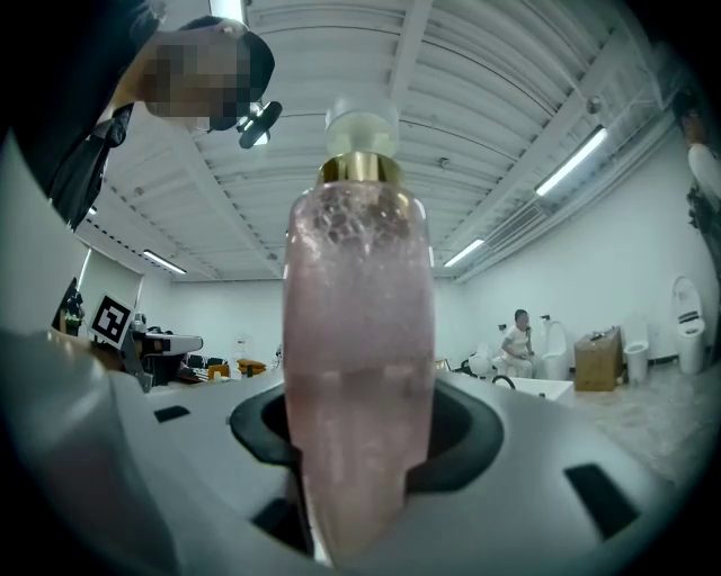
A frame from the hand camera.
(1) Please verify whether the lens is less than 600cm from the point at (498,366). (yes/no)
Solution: Yes.
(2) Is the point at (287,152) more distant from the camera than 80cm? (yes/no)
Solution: Yes.
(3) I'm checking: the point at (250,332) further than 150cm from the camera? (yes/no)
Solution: Yes.
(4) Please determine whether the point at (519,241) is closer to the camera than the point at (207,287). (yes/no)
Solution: Yes.
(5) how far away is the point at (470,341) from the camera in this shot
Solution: 424cm.
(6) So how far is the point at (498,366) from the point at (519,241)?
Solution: 249cm.
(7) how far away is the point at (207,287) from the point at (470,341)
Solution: 769cm.
